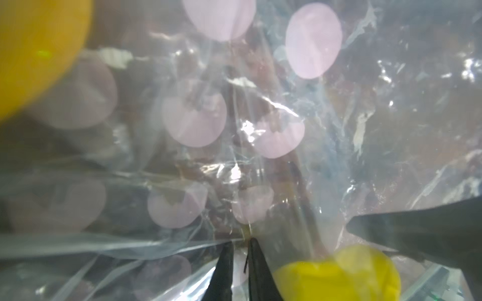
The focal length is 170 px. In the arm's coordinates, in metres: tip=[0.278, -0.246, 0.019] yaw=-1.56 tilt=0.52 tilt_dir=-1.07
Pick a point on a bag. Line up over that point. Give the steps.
Bag: pixel (287, 130)
Spot straight below the gripper: (237, 239)
Gap right in the image ≈ 0.032 m
Gap up in the image ≈ 0.058 m
Image right, in the arm's axes = (cos(yaw), sin(yaw)) = (cos(-1.56), sin(-1.56)) = (0.011, -1.000)
Image up, in the arm's axes = (-sin(yaw), cos(yaw)) = (1.000, 0.011)
Move = gap right · image right + gap up · image up = 0.032 · (0.011, -1.000) + 0.058 · (1.000, 0.011) = (0.058, -0.031) m
Target = tip + move = (0.278, -0.246) + (0.058, -0.031) = (0.336, -0.277) m
Distance to move = √(0.058² + (-0.031)²) = 0.066 m
Lined up before moving (within 0.02 m)? 0.066 ≥ 0.02, so no
